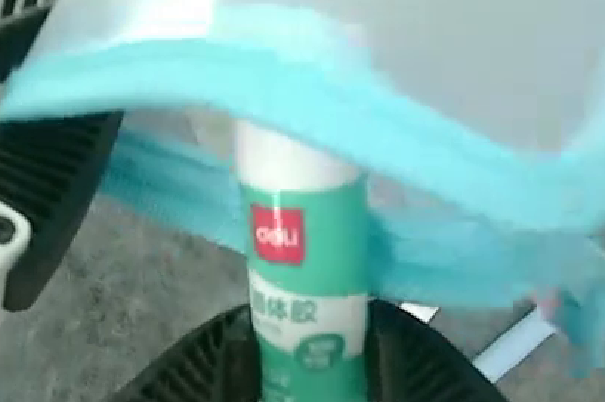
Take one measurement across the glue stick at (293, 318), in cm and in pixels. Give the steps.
Actual size ≈ 2.0 cm
Opposite edges: (254, 322), (365, 311)
Size in the image = √((365 - 254)² + (322 - 311)²) = 112 px
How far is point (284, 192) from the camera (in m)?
0.109
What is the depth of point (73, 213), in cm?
13.2
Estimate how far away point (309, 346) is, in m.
0.116
